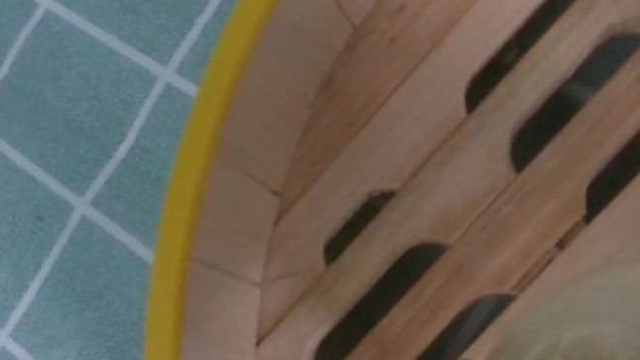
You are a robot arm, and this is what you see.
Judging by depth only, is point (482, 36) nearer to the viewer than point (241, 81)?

Nope.

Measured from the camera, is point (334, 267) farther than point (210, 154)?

Yep.

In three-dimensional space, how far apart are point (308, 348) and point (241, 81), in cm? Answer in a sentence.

Point (308, 348) and point (241, 81) are 5.6 centimeters apart.

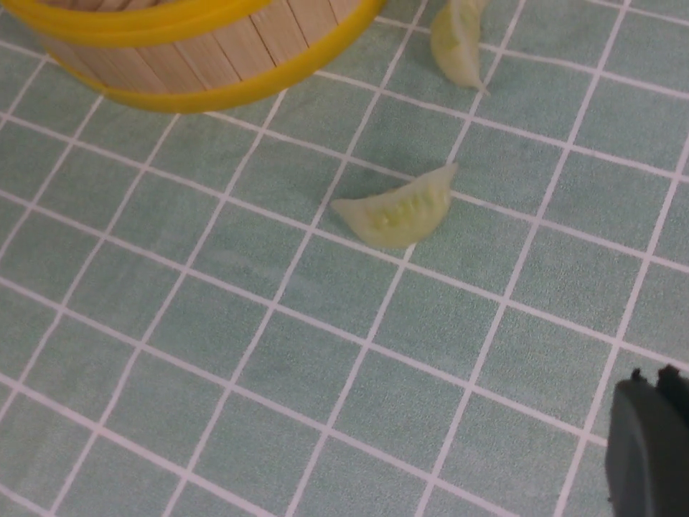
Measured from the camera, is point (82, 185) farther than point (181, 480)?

Yep.

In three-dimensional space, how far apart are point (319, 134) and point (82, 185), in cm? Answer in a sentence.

Point (319, 134) and point (82, 185) are 12.6 centimeters apart.

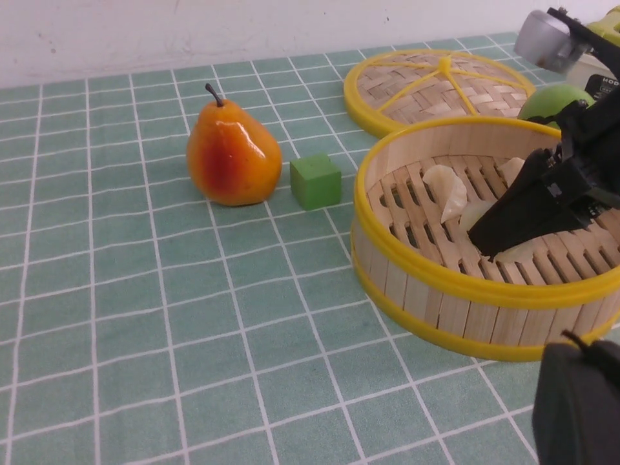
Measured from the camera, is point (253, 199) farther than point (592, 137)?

Yep.

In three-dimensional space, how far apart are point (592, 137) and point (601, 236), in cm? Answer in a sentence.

Point (592, 137) and point (601, 236) are 13.9 centimeters apart.

